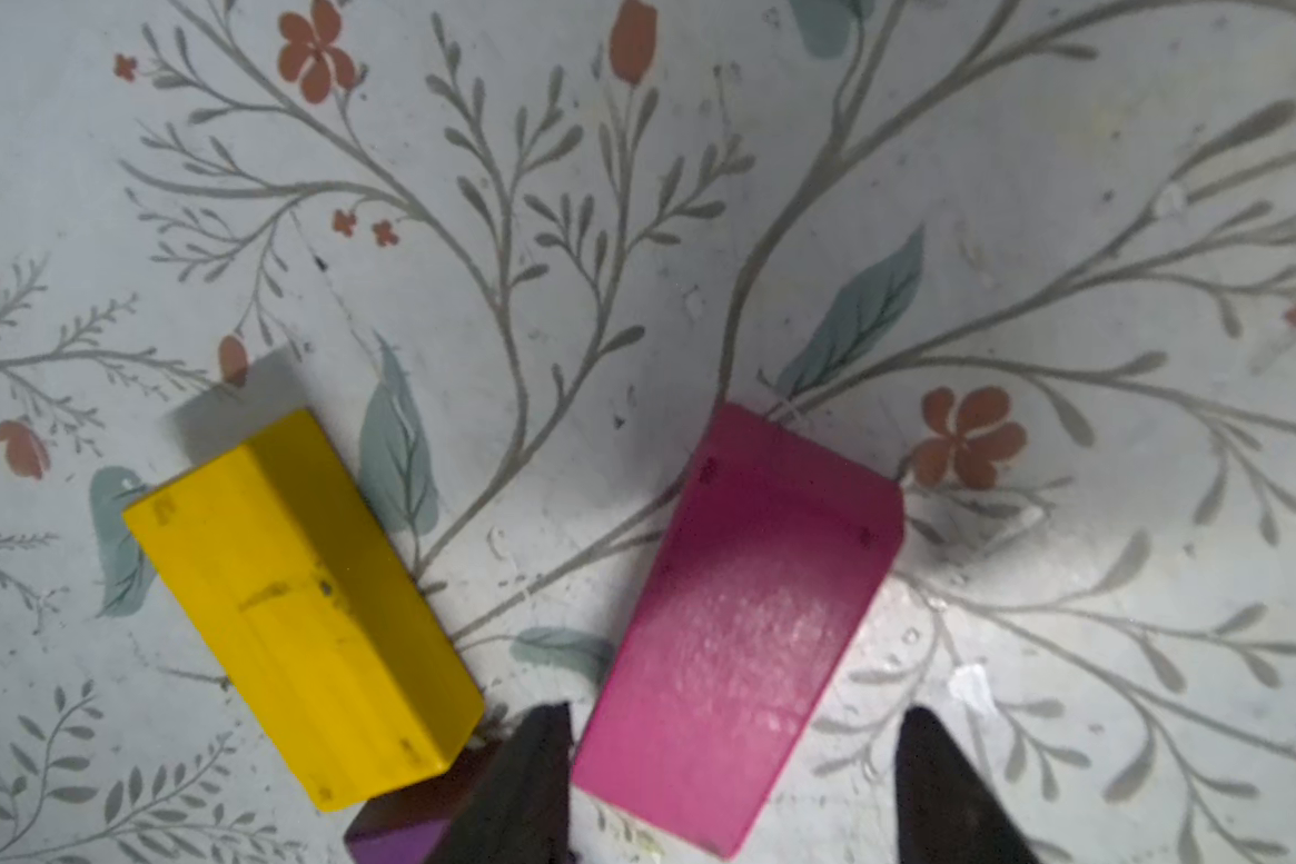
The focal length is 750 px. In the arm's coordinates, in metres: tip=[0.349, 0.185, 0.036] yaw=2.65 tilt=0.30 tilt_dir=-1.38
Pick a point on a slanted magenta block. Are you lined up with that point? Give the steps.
Slanted magenta block: at (744, 617)
Where the gripper would land: (755, 695)
Offset right in the picture ≈ -0.002 m
Offset up in the picture ≈ 0.012 m
Picture right, in the arm's axes = (cos(yaw), sin(yaw)) = (cos(2.65), sin(2.65)) = (-0.882, 0.472)
Picture up, in the arm's axes = (-sin(yaw), cos(yaw)) = (-0.472, -0.882)
Move = offset right × picture right + offset up × picture up = -0.002 × (-0.882, 0.472) + 0.012 × (-0.472, -0.882) = (-0.004, -0.012) m
Goal = tip + move = (0.349, 0.185) + (-0.004, -0.012) = (0.345, 0.173) m
Distance to move = √((-0.004)² + (-0.012)²) = 0.013 m
Lined up (within 0.02 m)? 0.013 < 0.02, so yes
